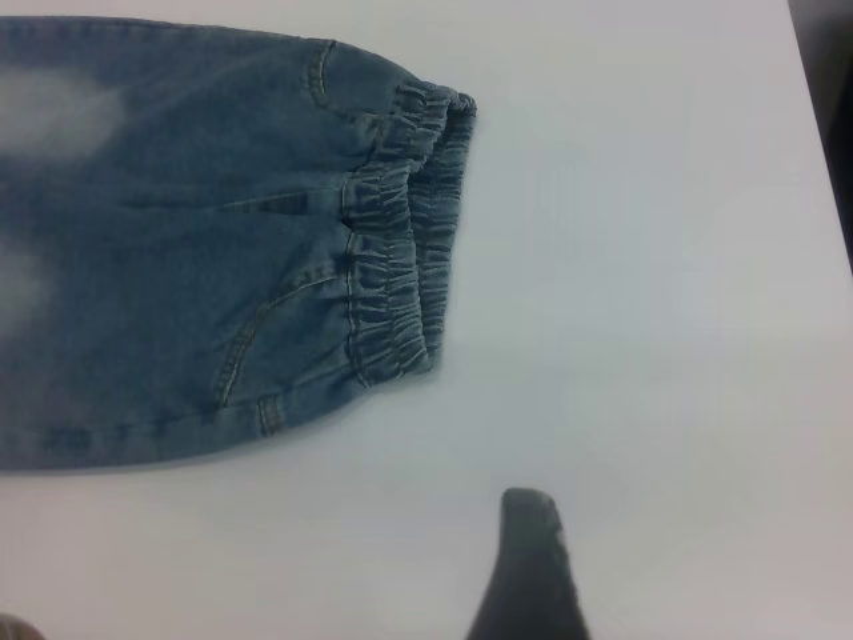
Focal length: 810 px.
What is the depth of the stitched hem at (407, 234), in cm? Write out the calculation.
True span ~ 6.4 cm
Endpoints: (351, 226), (453, 241)
Apparent span = sqrt((453 - 351)**2 + (241 - 226)**2) = 103 px
Distance = focal length * true span / apparent span = 810 * 6.4 / 103 = 50.3 cm
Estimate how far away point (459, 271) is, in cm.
49.5
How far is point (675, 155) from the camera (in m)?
0.53
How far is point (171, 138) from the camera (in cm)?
56.0
